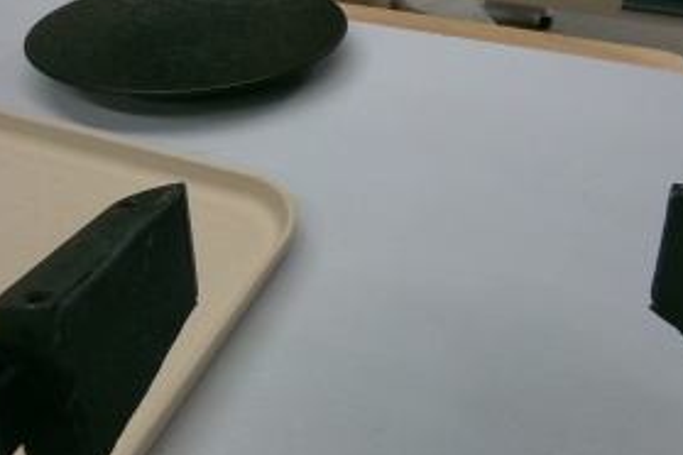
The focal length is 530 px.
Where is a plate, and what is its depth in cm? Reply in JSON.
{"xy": [194, 35], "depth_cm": 39.3}
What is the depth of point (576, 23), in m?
1.657
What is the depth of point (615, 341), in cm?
19.4
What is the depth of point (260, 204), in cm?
23.9
